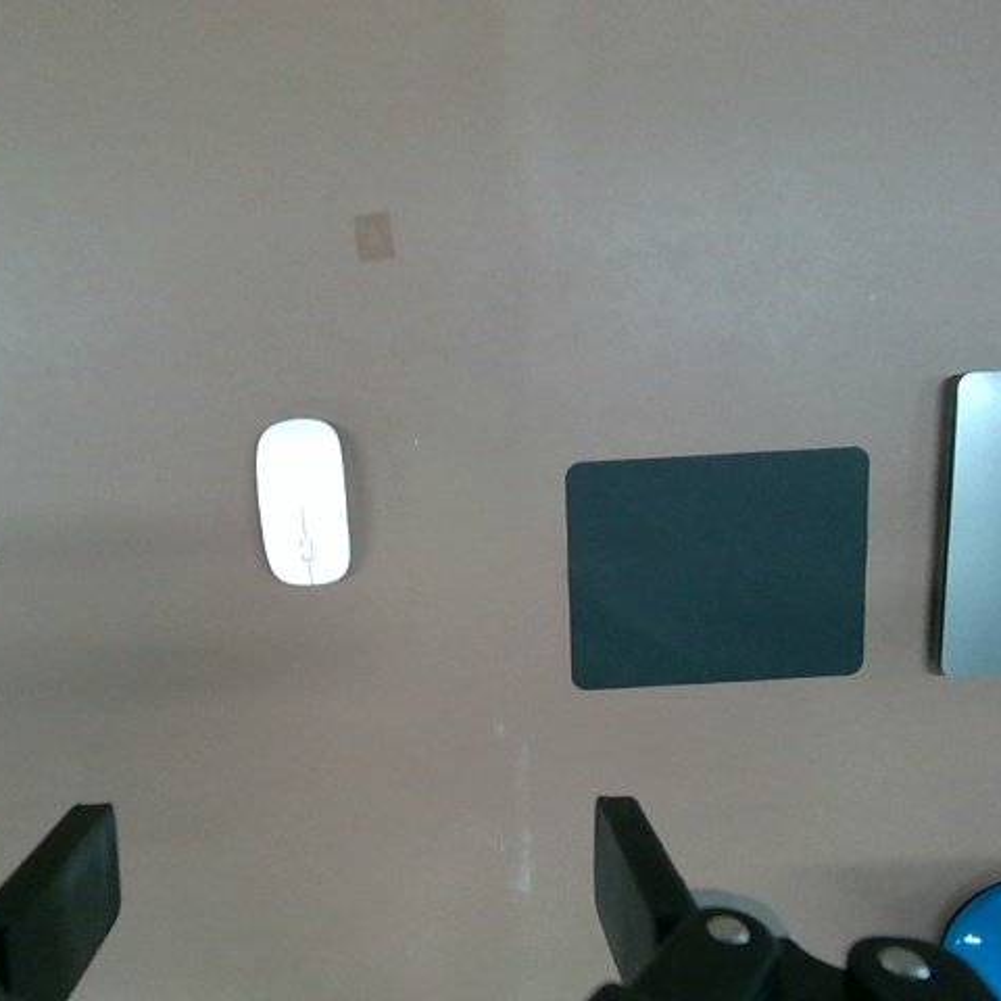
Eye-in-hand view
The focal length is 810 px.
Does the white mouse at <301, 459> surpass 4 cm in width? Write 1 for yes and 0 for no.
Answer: 1
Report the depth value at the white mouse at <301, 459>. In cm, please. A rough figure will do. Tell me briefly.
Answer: 54 cm or so.
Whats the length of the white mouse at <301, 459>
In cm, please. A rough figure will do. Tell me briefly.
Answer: Probably 11 cm.
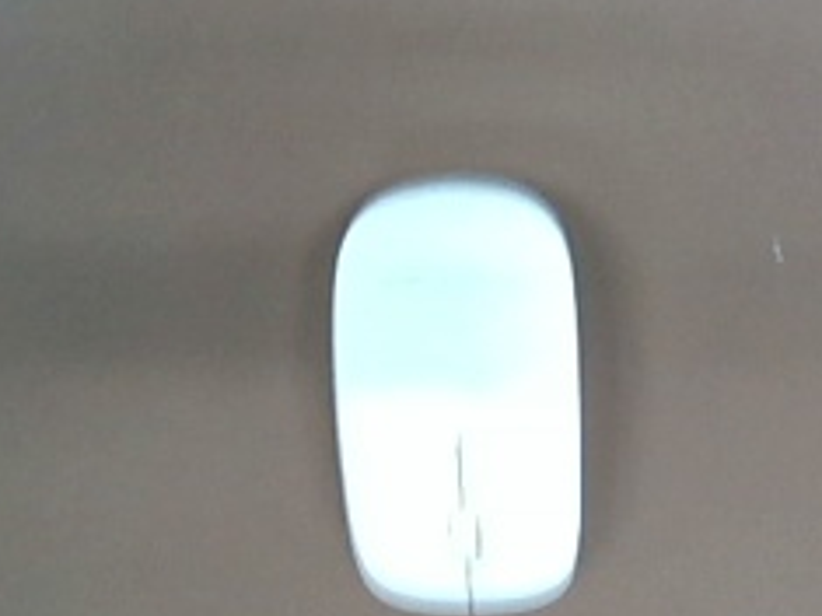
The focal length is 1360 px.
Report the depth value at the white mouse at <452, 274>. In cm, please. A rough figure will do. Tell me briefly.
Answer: 32 cm or so.
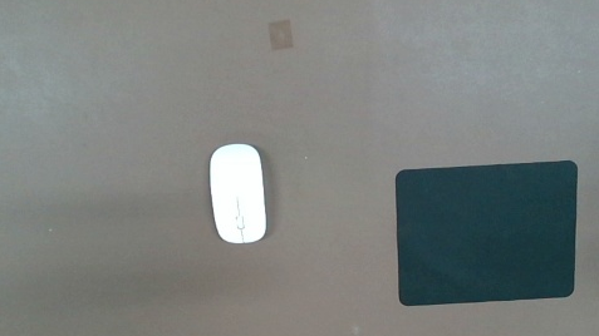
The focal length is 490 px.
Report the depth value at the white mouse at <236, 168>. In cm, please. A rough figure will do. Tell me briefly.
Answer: 54 cm or so.
